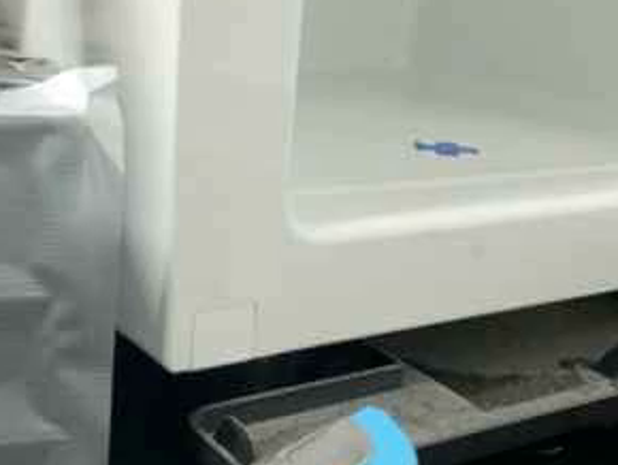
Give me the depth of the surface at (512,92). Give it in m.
0.520 meters

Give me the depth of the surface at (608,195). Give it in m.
0.320 meters

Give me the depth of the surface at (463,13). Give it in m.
0.547 meters

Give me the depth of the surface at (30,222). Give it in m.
0.195 meters

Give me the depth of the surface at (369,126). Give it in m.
0.412 meters

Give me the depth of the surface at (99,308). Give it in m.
0.207 meters

